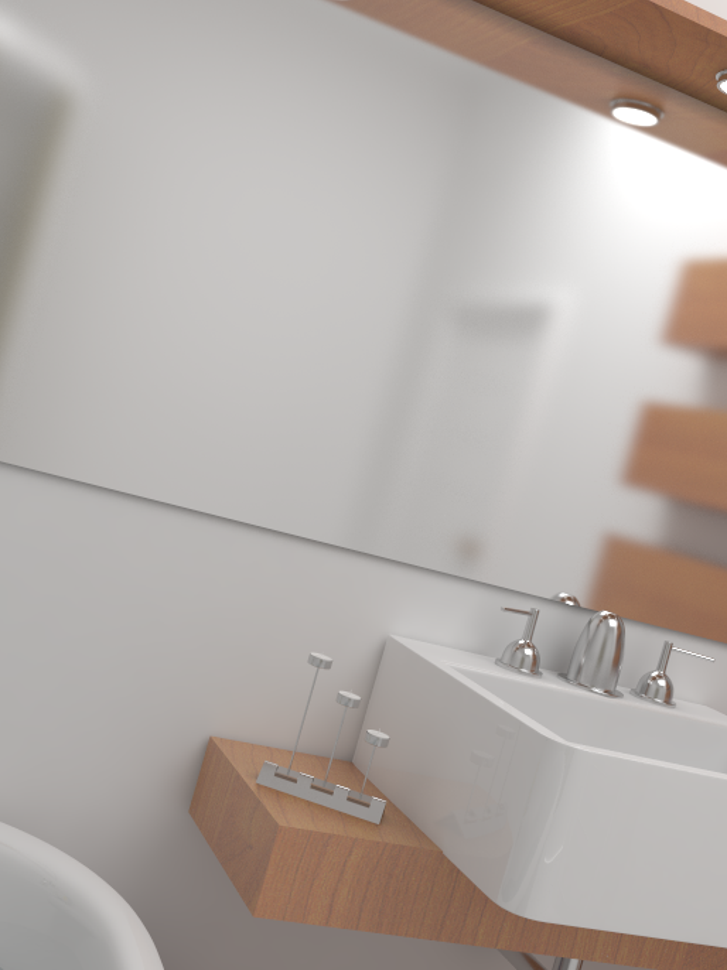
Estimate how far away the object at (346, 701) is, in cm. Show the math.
Opposite edges: (328, 656), (282, 792)
Physical size ~ 20.3 cm
Apparent size = sqrt((328 - 282)**2 + (792 - 656)**2) = 144 px
Focal length ~ 1250 px
Distance = focal length * physical size / apparent size = 1250 * 20.3 / 144 = 176.2 cm
